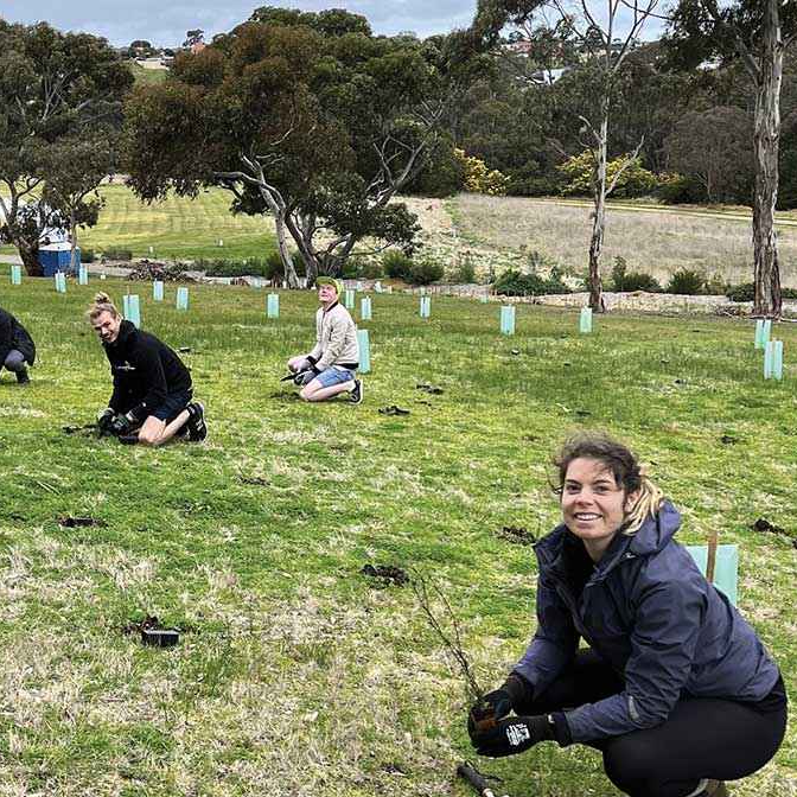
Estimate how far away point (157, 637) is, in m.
4.87
